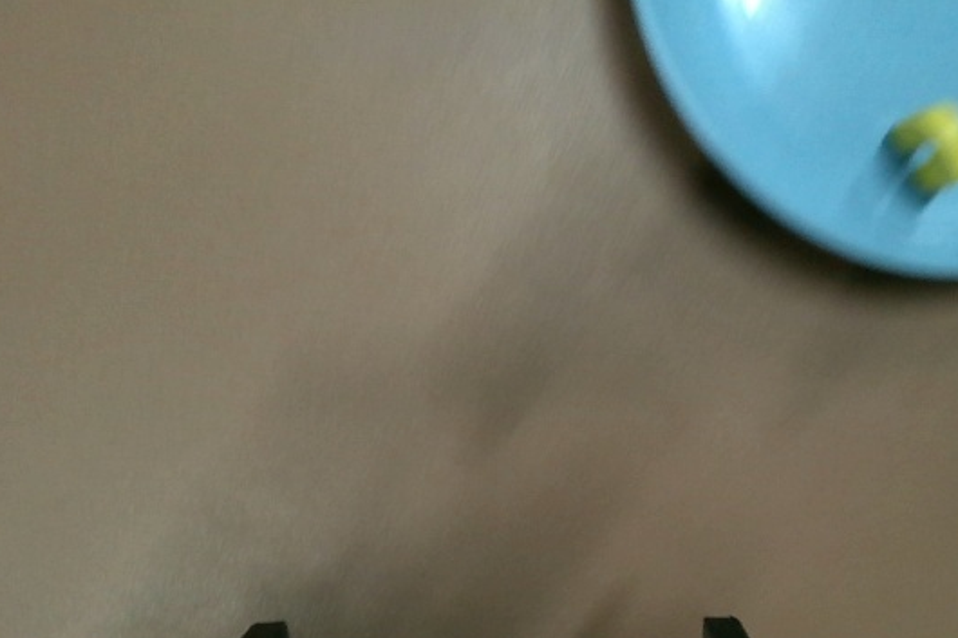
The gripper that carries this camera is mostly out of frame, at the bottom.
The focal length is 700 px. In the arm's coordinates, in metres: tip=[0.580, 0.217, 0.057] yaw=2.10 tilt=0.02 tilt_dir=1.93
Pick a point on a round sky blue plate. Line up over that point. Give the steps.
Round sky blue plate: pixel (790, 46)
Spot straight below the gripper: (505, 536)
Offset right in the image: about 0.087 m
Offset up in the image: about 0.152 m
Image right, in the arm's axes = (cos(yaw), sin(yaw)) = (cos(2.10), sin(2.10)) = (-0.505, 0.863)
Image up, in the arm's axes = (-sin(yaw), cos(yaw)) = (-0.863, -0.505)
Move = offset right * image right + offset up * image up = 0.087 * (-0.505, 0.863) + 0.152 * (-0.863, -0.505) = (-0.175, -0.002) m
New position = tip + move = (0.580, 0.217) + (-0.175, -0.002) = (0.405, 0.215) m
Distance to move = sqrt((-0.175)^2 + (-0.002)^2) = 0.175 m
Already lined up (within 0.02 m)? 0.175 >= 0.02, so no
